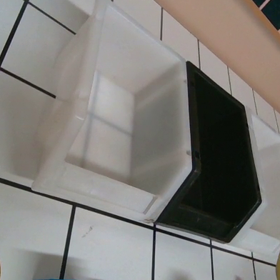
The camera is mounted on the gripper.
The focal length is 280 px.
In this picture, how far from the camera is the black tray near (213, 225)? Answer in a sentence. The distance between the camera and the black tray near (213, 225) comes out to 312 mm.
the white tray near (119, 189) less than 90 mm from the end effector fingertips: No.
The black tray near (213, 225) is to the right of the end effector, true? Yes.
